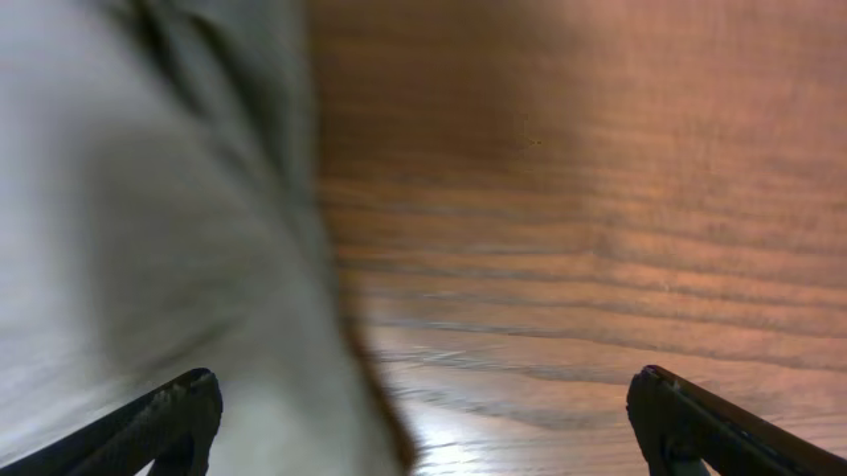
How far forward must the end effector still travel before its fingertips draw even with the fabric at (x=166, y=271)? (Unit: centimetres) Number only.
4.8
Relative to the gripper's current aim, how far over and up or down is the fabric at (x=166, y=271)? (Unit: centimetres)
8.4 to the left / 0.2 up
